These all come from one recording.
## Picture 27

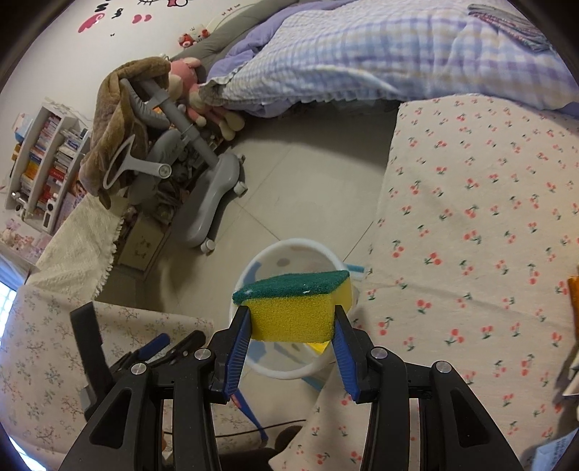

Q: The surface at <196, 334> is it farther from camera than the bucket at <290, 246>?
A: no
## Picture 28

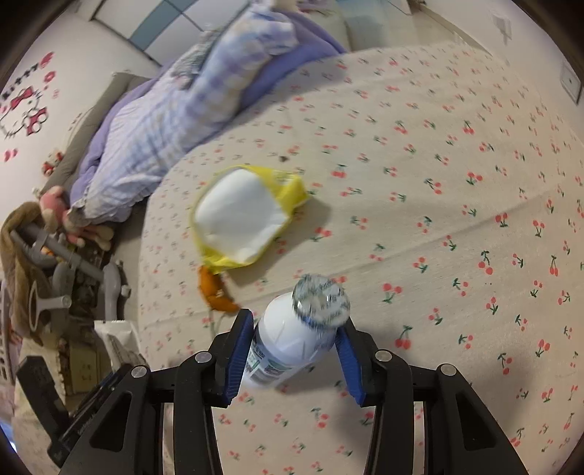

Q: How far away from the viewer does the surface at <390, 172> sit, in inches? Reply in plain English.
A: Estimated at 7.1 in.
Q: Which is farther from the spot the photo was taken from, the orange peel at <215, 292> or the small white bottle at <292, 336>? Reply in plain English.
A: The orange peel.
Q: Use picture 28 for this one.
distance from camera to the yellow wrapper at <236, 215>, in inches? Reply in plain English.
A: Roughly 7.1 in from the viewpoint.
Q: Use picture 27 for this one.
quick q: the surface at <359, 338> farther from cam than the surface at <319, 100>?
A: no
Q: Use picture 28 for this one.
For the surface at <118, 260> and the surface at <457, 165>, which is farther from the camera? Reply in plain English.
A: The surface at <118, 260>, by depth.
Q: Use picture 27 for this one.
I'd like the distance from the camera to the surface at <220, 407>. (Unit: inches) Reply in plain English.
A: The camera is 19.9 in from the surface at <220, 407>.
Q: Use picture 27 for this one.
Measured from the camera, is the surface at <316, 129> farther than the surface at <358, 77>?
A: yes
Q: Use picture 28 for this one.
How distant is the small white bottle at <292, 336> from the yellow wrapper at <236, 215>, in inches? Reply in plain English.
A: Just about 4.7 in.
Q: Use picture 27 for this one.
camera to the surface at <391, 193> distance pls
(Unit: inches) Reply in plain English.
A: Looks like 9.5 in.
